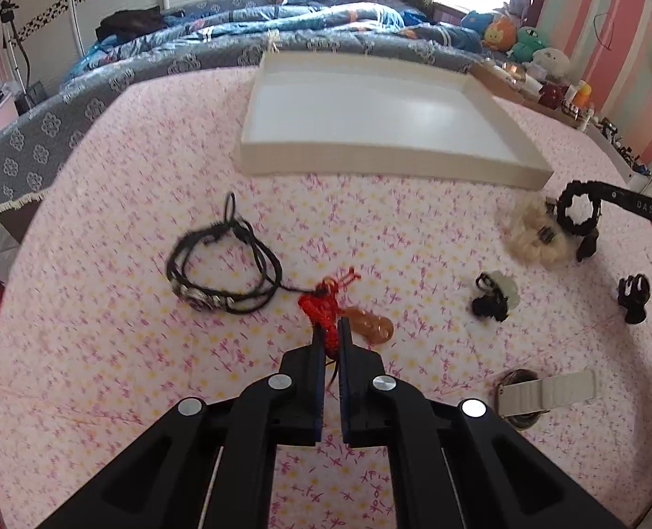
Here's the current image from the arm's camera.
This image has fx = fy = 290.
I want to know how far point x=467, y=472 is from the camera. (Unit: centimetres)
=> Roughly 5.1cm.
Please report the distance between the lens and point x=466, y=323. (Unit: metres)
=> Roughly 0.176m.
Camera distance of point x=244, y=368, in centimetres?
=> Looks like 15.2cm.
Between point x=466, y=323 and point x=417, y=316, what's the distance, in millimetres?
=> About 36mm.
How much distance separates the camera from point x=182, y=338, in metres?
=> About 0.156m.
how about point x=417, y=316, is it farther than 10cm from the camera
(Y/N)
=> Y.
